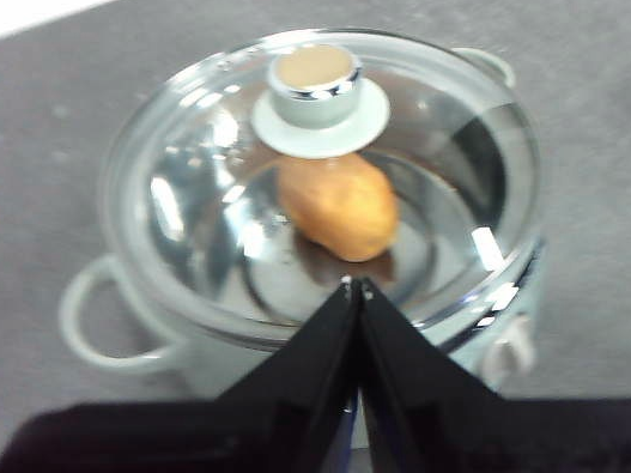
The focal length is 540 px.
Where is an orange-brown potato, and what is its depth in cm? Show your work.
Pixel: (338, 206)
Edges: (285, 212), (397, 206)
Span in the image = √((397 - 285)² + (212 - 206)²) = 112 px
True span ≈ 7.3 cm
Distance from the camera = focal length × true span / span in the image = 540 × 7.3 / 112 = 35.2 cm
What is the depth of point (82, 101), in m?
0.59
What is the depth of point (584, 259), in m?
0.40
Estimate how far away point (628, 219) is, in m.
0.43
